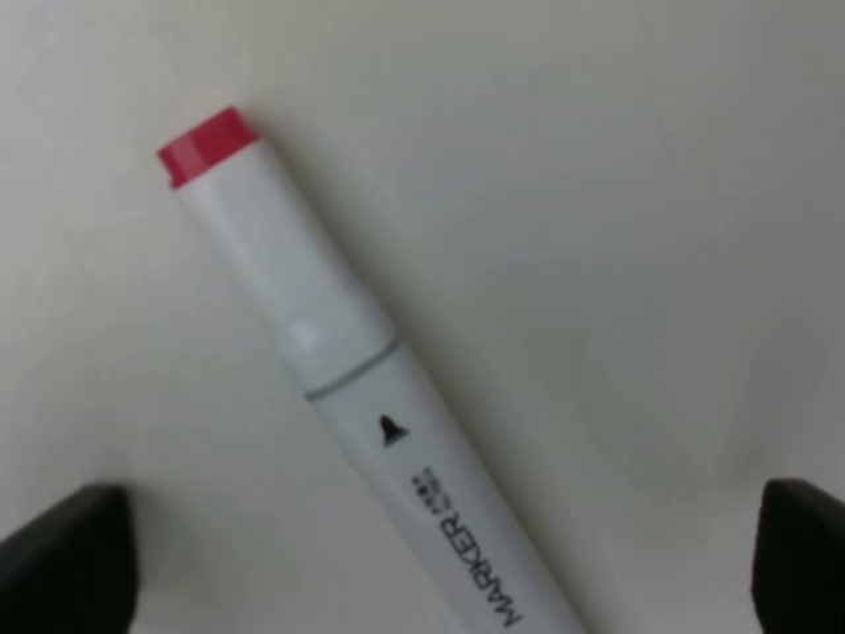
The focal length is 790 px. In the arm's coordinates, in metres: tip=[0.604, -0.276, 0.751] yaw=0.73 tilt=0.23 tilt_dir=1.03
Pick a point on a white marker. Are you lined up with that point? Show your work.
White marker: at (358, 383)
Going straight down, the gripper lands at: (453, 527)
Gap right in the picture: about -0.014 m
Gap up in the picture: about 0.025 m
Picture right, in the arm's axes = (cos(yaw), sin(yaw)) = (cos(0.73), sin(0.73)) = (0.745, 0.667)
Picture up, in the arm's axes = (-sin(yaw), cos(yaw)) = (-0.667, 0.745)
Move = gap right * picture right + gap up * picture up = -0.014 * (0.745, 0.667) + 0.025 * (-0.667, 0.745) = (-0.027, 0.009) m
Goal = tip + move = (0.604, -0.276) + (-0.027, 0.009) = (0.577, -0.267) m
Length of the move = sqrt((-0.027)^2 + 0.009^2) = 0.028 m
Lined up (within 0.02 m)? 0.028 >= 0.02, so no
